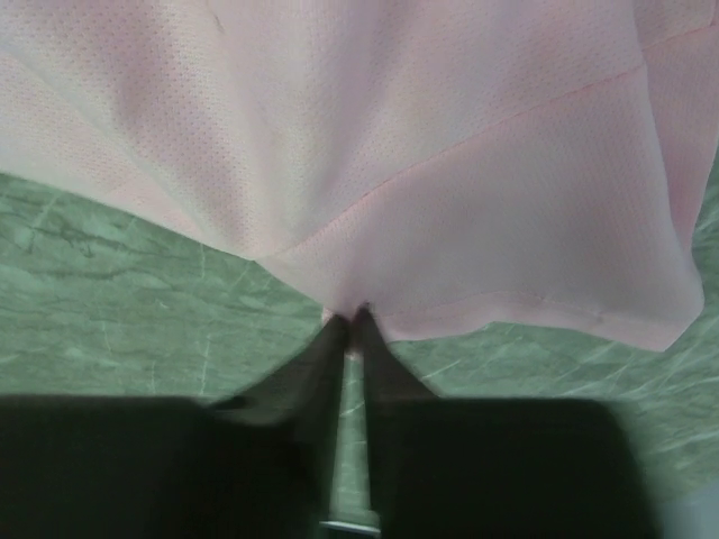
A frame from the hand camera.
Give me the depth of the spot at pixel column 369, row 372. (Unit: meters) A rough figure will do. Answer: Around 0.09 m.
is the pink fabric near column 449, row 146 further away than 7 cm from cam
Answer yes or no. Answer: yes
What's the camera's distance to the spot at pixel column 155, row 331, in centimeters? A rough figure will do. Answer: About 18 cm from the camera.
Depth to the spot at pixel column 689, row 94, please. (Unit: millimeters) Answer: Looks like 118 mm.
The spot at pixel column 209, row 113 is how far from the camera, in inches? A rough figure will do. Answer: It's about 5 in away.
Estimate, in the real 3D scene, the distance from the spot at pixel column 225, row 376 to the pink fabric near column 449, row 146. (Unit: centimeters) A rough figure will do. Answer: Roughly 15 cm.
